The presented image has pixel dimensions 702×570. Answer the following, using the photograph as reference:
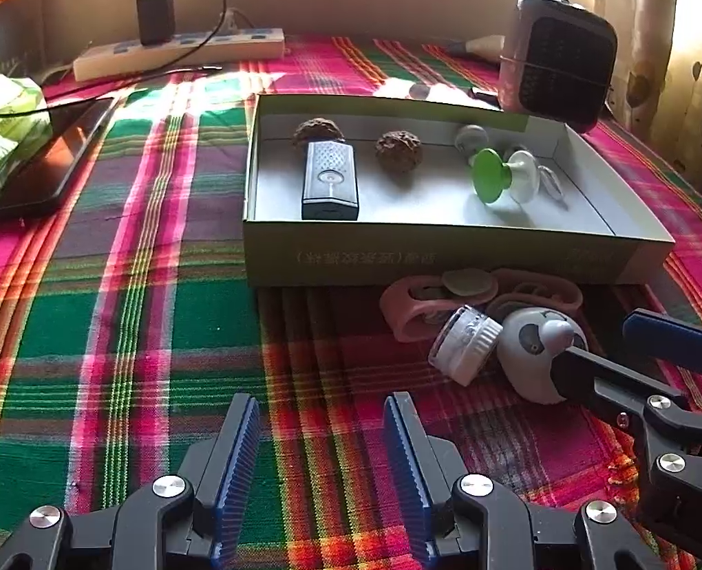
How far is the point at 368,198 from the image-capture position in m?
0.24

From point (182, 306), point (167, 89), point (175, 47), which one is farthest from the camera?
point (175, 47)

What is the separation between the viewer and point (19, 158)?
0.24 m

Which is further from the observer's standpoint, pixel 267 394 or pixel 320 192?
pixel 320 192

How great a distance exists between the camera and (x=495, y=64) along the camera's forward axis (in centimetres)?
53.9

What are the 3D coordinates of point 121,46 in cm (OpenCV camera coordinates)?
(-27.2, -29.5, 40.2)

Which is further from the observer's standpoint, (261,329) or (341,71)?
(341,71)

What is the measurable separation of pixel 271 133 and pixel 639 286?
0.862ft

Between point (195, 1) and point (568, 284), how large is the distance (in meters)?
0.60

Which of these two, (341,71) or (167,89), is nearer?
(167,89)

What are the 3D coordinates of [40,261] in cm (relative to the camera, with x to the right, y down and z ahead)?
(-16.2, -1.4, 18.0)

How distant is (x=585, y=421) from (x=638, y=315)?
0.170 ft

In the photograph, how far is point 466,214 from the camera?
24.1 centimetres

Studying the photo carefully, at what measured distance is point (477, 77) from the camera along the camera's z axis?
19.03 inches

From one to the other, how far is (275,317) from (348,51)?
0.45 m

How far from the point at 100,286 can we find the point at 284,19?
21.06 inches

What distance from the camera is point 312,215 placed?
19.6 centimetres

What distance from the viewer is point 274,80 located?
37.2 centimetres

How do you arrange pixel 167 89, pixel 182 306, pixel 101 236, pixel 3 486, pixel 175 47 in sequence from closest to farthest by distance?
1. pixel 3 486
2. pixel 182 306
3. pixel 101 236
4. pixel 167 89
5. pixel 175 47

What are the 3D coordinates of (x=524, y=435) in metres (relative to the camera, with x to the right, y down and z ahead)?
(0.067, 0.057, 0.146)

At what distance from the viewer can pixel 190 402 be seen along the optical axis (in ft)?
0.47

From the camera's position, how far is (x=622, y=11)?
1.442 ft
